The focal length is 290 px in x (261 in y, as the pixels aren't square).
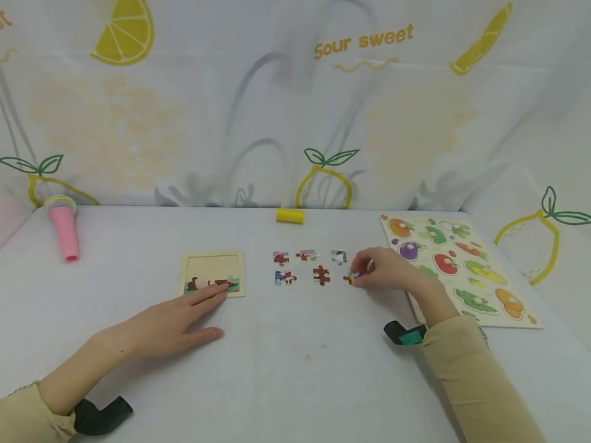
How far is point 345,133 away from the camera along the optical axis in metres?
0.562

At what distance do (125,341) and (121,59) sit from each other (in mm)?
436

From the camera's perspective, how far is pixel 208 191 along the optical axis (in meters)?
0.625

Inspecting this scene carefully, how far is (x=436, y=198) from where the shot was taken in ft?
2.263

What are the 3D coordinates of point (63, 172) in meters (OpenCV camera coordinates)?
(-0.439, -0.104, 0.544)

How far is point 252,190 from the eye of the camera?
2.113ft

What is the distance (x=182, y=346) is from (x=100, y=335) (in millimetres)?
93

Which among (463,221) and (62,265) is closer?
(62,265)

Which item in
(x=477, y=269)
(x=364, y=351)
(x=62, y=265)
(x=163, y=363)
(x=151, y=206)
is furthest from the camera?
(x=151, y=206)

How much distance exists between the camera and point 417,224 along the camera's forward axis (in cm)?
65.0

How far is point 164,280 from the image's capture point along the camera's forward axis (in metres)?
0.481

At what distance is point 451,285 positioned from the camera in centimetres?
53.5

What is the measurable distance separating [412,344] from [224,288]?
29.7cm

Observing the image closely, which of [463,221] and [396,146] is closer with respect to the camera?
[396,146]

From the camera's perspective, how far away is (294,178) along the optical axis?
0.635 meters

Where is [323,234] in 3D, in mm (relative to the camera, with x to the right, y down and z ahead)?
(60, 32, 614)

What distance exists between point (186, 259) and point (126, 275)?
9.7 cm

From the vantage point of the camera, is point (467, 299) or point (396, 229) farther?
point (396, 229)

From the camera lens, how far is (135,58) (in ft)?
1.422

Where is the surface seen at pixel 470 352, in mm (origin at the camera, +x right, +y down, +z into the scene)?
(211, 175, 352)

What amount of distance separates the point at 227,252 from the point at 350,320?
0.255 m

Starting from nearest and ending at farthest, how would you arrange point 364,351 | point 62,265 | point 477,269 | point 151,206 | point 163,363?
point 163,363 → point 364,351 → point 62,265 → point 477,269 → point 151,206

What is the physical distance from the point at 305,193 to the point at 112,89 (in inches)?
16.10
